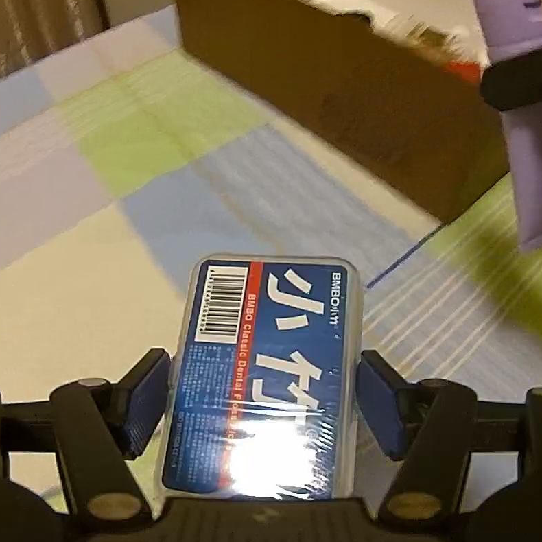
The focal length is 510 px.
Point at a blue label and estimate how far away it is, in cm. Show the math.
Position in the image: (258, 399)
Opposite edges: (179, 368), (344, 388)
Apparent size = sqrt((344 - 179)**2 + (388 - 368)**2) = 166 px
True size ~ 4.7 cm
Depth = focal length * true size / apparent size = 510 * 4.7 / 166 = 14.4 cm
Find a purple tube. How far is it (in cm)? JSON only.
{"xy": [540, 133], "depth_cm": 17.7}
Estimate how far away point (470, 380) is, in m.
0.262
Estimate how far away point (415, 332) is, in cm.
28.7
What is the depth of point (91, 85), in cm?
49.1
